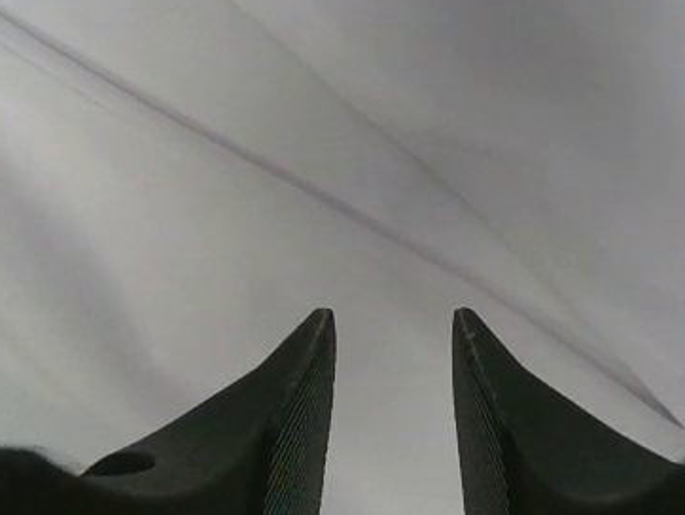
### From this vantage point, how far off is the white fabric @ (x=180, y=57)?
16.7 cm.

### Tell me if the tool tip is pointed at the white fabric with no more than 3 cm of miss. True or false?
False.

